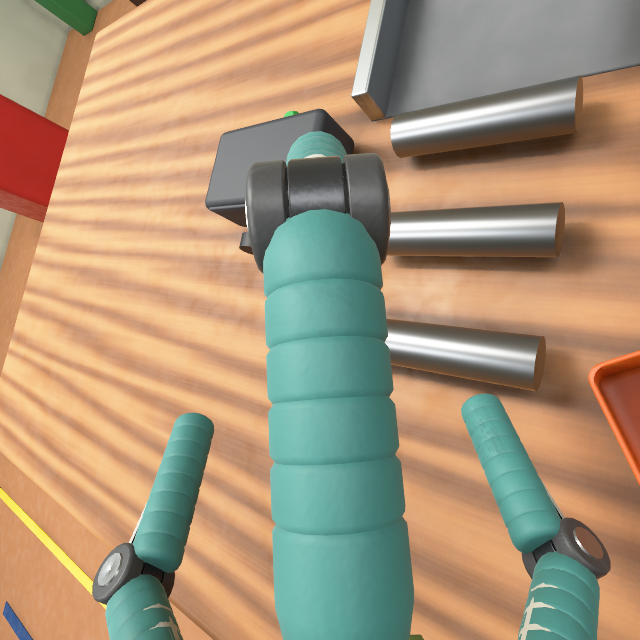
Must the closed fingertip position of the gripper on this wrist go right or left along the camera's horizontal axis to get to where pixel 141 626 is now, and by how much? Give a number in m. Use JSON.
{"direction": "left", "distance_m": 0.043}

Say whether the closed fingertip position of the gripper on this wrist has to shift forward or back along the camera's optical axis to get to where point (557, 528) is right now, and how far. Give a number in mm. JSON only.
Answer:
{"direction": "back", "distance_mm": 26}

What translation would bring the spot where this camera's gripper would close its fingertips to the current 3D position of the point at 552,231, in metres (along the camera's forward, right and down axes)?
(0.164, 0.160, -0.072)

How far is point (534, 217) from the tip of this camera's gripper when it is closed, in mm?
244

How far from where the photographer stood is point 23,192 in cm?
240.0

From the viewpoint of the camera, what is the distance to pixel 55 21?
3.769m

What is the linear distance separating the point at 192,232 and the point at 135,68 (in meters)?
0.480

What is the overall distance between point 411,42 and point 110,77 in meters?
0.758

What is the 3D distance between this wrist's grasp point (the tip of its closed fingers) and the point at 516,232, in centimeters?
24.0

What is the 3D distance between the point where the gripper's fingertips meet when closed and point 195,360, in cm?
46.1

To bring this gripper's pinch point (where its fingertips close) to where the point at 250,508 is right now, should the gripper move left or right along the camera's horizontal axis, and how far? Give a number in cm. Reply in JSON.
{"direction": "left", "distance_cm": 7.9}

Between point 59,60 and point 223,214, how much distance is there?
460.1cm

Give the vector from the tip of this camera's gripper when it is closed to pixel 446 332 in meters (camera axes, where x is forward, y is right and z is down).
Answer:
(0.197, 0.095, 0.000)

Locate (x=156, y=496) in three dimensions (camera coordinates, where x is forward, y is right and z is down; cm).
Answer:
(12.1, -4.7, 5.1)

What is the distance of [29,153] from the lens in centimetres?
239.8

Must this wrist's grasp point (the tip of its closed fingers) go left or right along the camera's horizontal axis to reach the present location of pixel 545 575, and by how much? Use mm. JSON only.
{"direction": "right", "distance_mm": 49}

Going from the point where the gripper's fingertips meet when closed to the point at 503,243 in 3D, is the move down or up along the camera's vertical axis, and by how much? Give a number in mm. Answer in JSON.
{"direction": "up", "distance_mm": 68}

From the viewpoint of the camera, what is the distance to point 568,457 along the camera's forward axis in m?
0.299

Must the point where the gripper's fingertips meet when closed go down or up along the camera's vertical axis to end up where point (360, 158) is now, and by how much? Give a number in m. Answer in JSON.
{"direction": "up", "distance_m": 0.028}

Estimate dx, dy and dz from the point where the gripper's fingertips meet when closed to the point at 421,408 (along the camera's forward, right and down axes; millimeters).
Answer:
(236, 85, 68)
